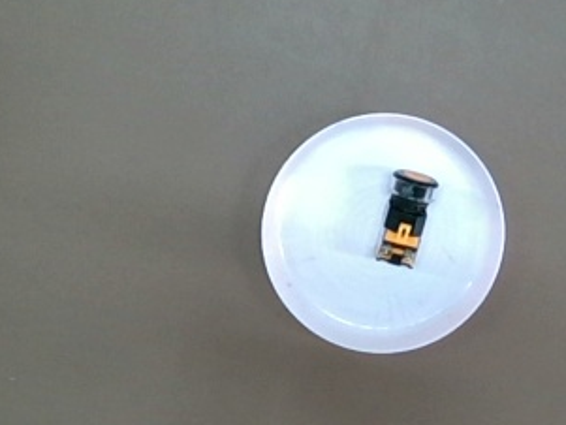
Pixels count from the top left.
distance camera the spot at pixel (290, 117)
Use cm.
approximately 56.2 centimetres
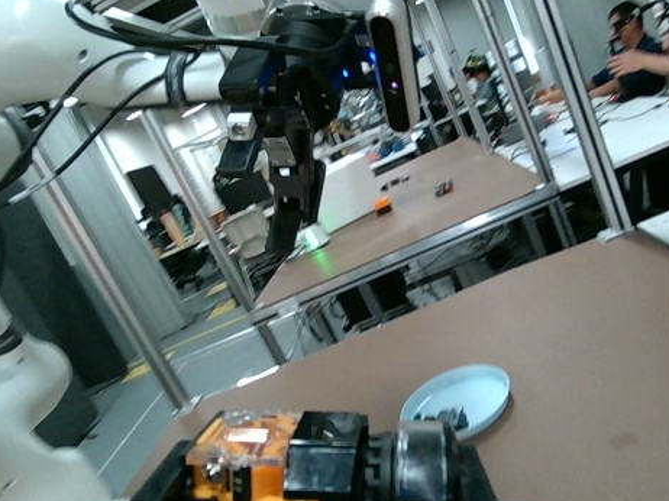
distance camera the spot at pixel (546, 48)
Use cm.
approximately 117.3 centimetres
